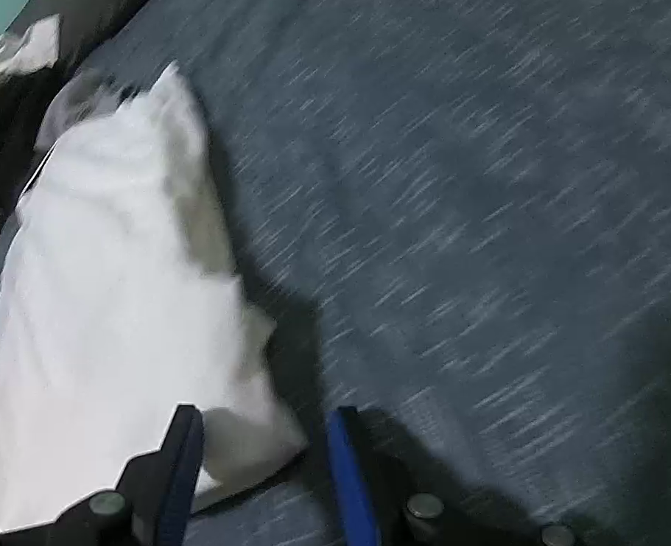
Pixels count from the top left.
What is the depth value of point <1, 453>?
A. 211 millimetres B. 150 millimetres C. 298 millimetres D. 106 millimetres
A.
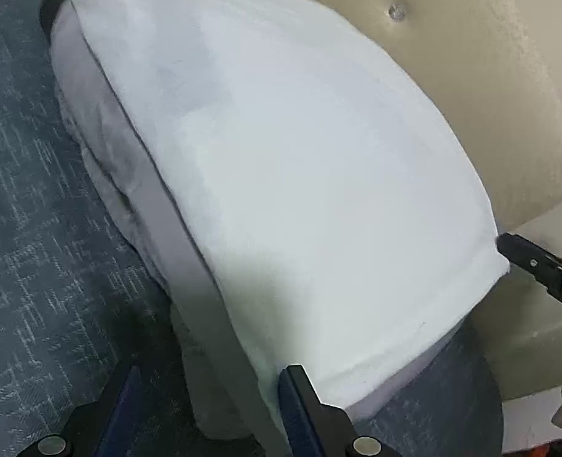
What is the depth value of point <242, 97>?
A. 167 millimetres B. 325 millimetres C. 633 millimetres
A.
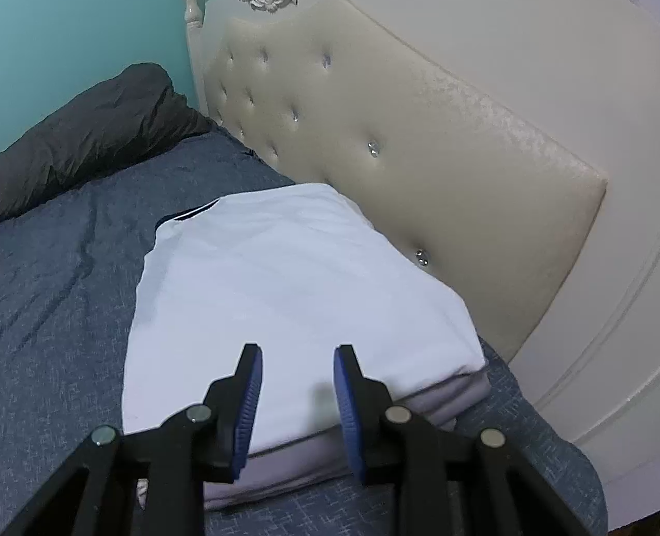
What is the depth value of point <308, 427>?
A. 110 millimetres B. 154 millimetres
B.
